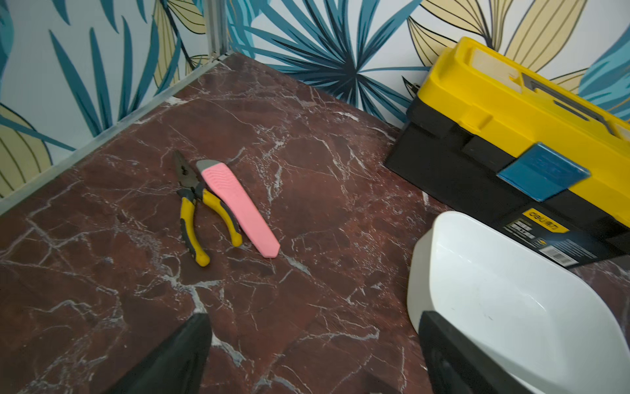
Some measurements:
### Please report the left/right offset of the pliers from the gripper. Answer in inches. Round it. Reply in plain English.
Roughly 6 inches left for the pliers.

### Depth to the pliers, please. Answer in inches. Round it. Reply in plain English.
I'd say 11 inches.

